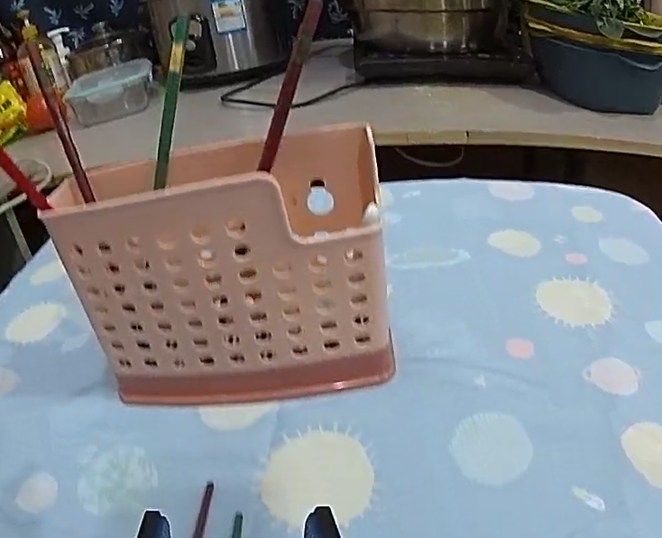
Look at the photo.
Find the depth of pixel (109, 153).
=> about 71.6 cm
Quick one: depth of pixel (241, 502)?
=> about 27.7 cm
Quick one: depth of pixel (322, 343)?
=> about 32.6 cm
Does pixel (539, 72) sit beyond the 100 cm mark from the camera? (Y/N)
=> N
what depth is pixel (306, 423) at
=> about 32.0 cm
Compute the depth of pixel (262, 291) in camera coordinates.
=> about 30.3 cm
